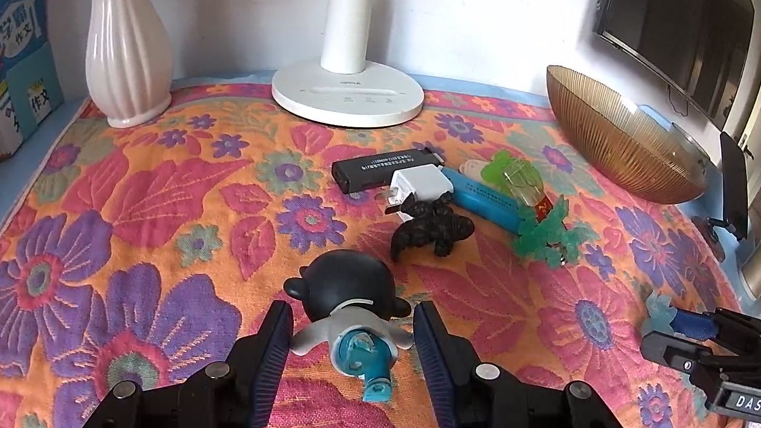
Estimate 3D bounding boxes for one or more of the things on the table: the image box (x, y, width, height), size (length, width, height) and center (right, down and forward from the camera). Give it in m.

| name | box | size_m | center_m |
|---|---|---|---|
| black toy figure | [284, 250, 129, 152] | [0.050, 0.035, 0.048] | [-0.012, 0.044, 0.114] |
| black toy figure | [391, 192, 84, 70] | [0.046, 0.028, 0.019] | [0.027, 0.009, 0.182] |

